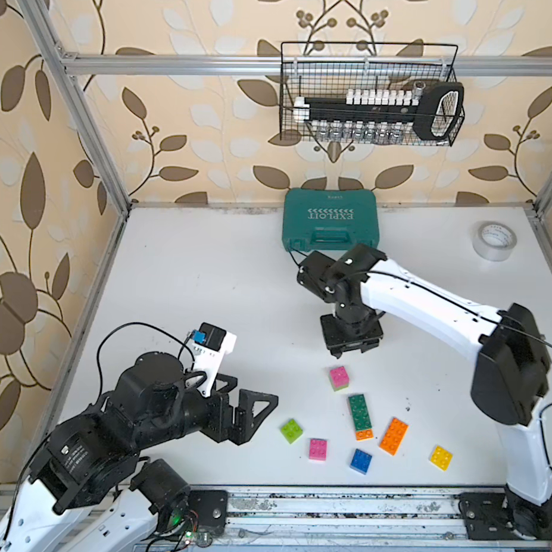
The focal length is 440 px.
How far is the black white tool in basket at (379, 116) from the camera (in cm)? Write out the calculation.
Actual size: about 11.2 cm
Opposite edges: (378, 88), (380, 143)
Size in the image = sqrt((380 - 378)^2 + (143 - 88)^2) = 55 px
Depth = focal length * actual size / size in the image = 440 * 11.2 / 55 = 89.6 cm
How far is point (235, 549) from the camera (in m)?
0.728
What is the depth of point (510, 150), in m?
1.123
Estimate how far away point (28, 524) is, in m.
0.438
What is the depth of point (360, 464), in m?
0.795
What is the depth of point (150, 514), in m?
0.627
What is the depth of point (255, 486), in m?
0.788
